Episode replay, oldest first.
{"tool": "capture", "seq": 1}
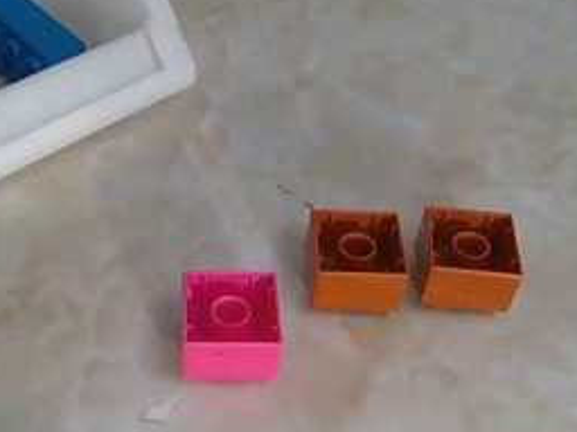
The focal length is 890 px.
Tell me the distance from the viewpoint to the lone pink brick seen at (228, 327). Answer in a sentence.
Relative to the camera, the lone pink brick seen at (228, 327) sits at a depth of 28.6 centimeters.
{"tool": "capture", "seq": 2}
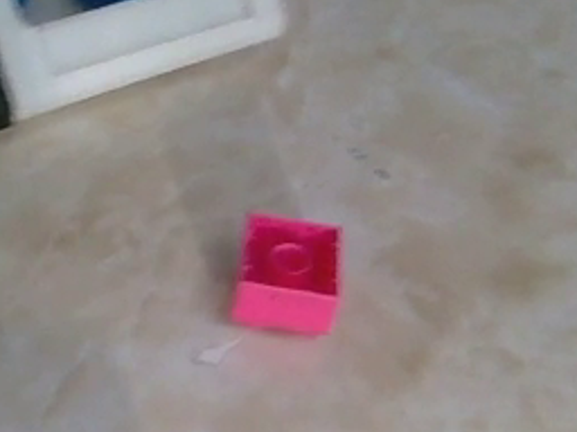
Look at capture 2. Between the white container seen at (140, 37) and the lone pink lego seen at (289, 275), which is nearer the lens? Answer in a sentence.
Between the lone pink lego seen at (289, 275) and the white container seen at (140, 37), the one that comes first in depth is the lone pink lego.
